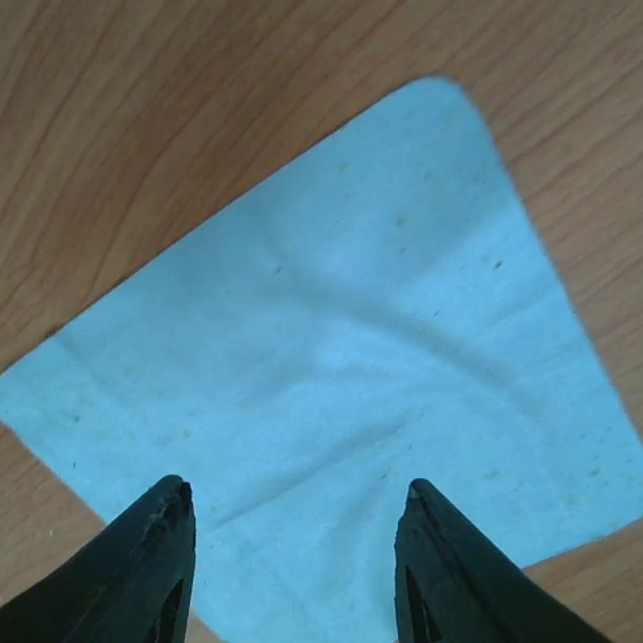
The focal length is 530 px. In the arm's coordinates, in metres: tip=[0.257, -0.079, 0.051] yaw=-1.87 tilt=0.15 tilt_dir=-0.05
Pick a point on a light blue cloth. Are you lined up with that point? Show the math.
Light blue cloth: pixel (362, 331)
Going straight down, the gripper lands at: (303, 389)
Error right in the picture ≈ 0.015 m
Error up in the picture ≈ 0.016 m
Picture right, in the arm's axes = (cos(yaw), sin(yaw)) = (cos(-1.87), sin(-1.87)) = (-0.295, -0.956)
Picture up, in the arm's axes = (-sin(yaw), cos(yaw)) = (0.956, -0.295)
Move = error right × picture right + error up × picture up = 0.015 × (-0.295, -0.956) + 0.016 × (0.956, -0.295) = (0.011, -0.019) m
Goal = tip + move = (0.257, -0.079) + (0.011, -0.019) = (0.268, -0.098) m
Distance to move = √(0.011² + (-0.019)²) = 0.022 m
Lined up (within 0.02 m)? 0.022 ≥ 0.02, so no
